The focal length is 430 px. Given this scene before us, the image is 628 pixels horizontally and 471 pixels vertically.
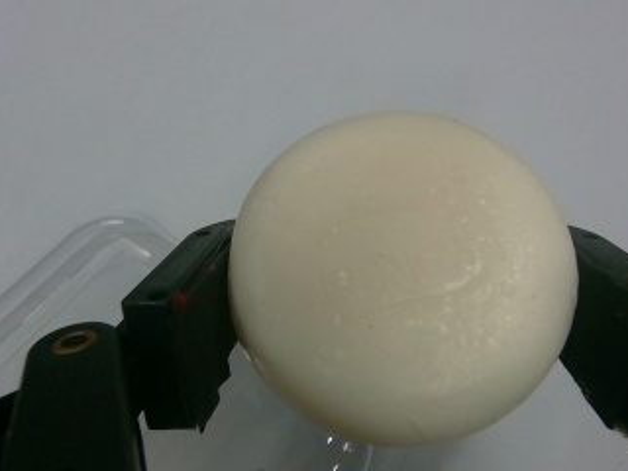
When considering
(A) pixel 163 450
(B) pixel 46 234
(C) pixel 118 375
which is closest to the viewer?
(C) pixel 118 375

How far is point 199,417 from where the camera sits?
73 millimetres

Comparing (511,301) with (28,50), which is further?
(28,50)

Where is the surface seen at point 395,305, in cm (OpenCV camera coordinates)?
(1.3, 1.1, 6.9)

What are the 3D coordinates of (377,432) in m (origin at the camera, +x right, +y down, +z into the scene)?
(0.010, 0.031, 0.066)

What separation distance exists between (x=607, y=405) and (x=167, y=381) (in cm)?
7.6

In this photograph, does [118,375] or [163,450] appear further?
[163,450]

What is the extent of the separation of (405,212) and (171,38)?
199 mm

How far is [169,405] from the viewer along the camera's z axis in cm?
7.1

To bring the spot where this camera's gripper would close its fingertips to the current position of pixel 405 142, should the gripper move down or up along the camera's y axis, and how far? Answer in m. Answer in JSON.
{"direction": "up", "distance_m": 0.025}

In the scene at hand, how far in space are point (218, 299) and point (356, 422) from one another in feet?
0.110

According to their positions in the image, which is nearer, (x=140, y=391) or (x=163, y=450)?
(x=140, y=391)

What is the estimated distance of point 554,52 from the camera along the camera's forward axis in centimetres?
19.8

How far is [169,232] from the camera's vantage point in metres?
0.180

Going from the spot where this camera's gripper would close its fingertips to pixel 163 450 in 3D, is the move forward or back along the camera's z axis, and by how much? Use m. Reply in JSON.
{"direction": "forward", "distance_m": 0.034}

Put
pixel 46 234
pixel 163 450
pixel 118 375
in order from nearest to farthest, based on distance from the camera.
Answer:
pixel 118 375, pixel 163 450, pixel 46 234

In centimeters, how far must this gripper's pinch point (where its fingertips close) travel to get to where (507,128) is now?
11.2

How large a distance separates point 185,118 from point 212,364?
5.97 inches

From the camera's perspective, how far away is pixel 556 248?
71 mm

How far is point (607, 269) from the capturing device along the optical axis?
0.072 meters

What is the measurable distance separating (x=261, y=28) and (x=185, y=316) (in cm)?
19.2

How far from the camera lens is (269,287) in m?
0.074

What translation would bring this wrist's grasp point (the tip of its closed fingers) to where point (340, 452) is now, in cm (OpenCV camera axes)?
(-1.1, 6.5, 2.9)

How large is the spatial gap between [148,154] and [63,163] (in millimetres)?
38

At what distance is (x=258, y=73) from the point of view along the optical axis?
0.686 ft

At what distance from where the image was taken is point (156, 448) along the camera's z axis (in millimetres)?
146

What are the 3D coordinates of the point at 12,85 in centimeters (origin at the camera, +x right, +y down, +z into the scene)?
(-14.6, -7.3, 22.0)
